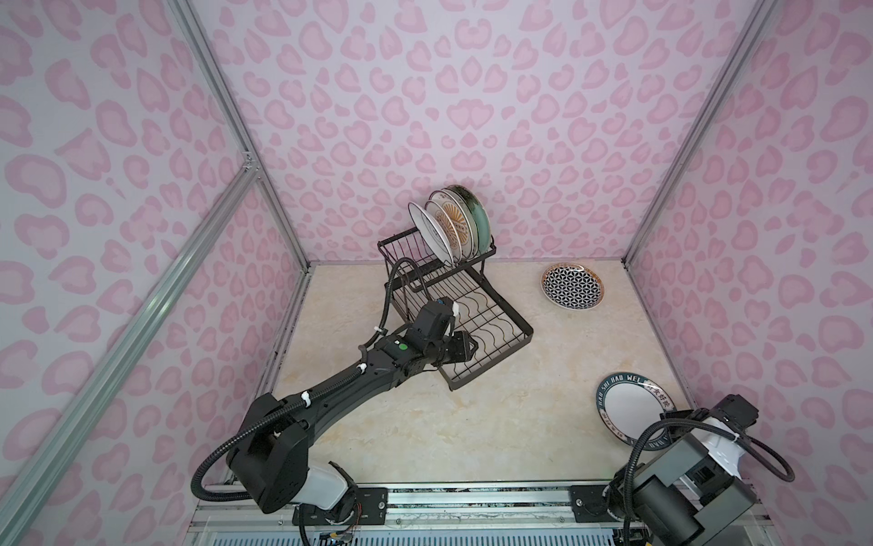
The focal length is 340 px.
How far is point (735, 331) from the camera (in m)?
0.829
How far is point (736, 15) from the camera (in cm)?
72.4
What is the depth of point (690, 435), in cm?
46.0
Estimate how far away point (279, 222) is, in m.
1.087
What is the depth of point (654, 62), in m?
0.797
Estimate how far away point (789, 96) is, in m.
0.686
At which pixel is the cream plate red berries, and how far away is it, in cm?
(458, 191), 86.1 cm
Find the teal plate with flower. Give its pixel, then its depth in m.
(480, 215), 0.859 m
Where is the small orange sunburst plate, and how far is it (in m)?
(437, 213), 0.832 m
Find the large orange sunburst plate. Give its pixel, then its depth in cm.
(451, 209), 84.4 cm
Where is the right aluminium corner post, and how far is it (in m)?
(765, 8), 0.694 m
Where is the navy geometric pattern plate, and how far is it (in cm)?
(576, 287), 114.6 cm
